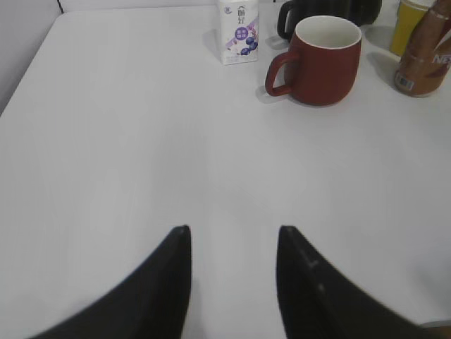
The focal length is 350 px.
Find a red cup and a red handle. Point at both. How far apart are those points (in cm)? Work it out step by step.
Red cup: at (321, 58), depth ≈ 39.5 cm
Red handle: at (289, 56), depth ≈ 41.1 cm
Difference across the image ≈ 3.4 cm
Depth difference = 41.1 - 39.5 = 1.6 cm
Straight-line distance = √(difference across the image² + depth difference²) = √(3.4² + 1.6²) = 3.8 cm
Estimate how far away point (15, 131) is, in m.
0.429
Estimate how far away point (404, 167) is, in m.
0.376
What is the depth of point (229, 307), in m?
0.282
